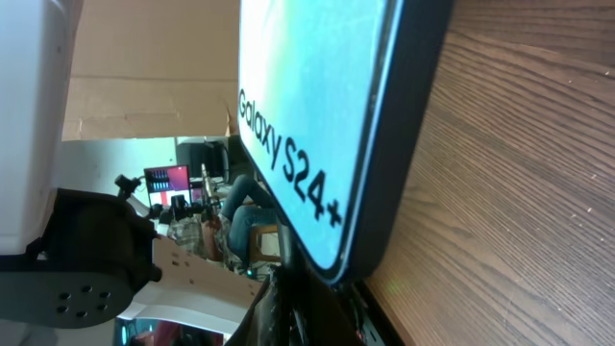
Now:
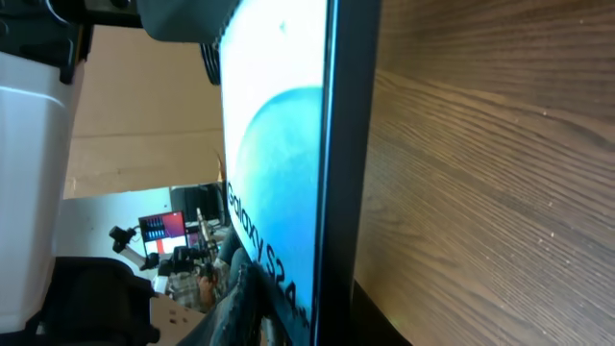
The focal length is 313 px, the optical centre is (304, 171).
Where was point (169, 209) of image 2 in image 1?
[174, 162]
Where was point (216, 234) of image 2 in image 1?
[220, 191]
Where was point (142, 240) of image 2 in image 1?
[147, 191]
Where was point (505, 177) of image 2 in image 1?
[544, 145]
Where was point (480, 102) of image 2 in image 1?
[528, 59]
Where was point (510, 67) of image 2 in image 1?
[574, 18]
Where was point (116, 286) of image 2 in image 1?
[120, 225]
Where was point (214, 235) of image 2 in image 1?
[218, 192]
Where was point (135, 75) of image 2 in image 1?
[146, 14]
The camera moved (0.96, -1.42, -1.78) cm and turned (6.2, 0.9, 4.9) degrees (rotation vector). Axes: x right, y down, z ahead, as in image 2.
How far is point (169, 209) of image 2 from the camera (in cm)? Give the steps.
In image 1: (174, 162)
Lens distortion: small
Without the rotation = (174, 162) rotated by (-6.2, -0.9, -4.9) degrees = (169, 207)
Parallax in y = 207 - 209 = -2 px, too small to triangulate
Estimated depth: about 300.1 cm
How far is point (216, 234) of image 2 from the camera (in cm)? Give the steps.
In image 1: (220, 191)
Lens distortion: small
Without the rotation = (220, 191) rotated by (-6.2, -0.9, -4.9) degrees = (217, 233)
Parallax in x = 217 - 216 = 1 px, too small to triangulate
Estimated depth: about 235.2 cm
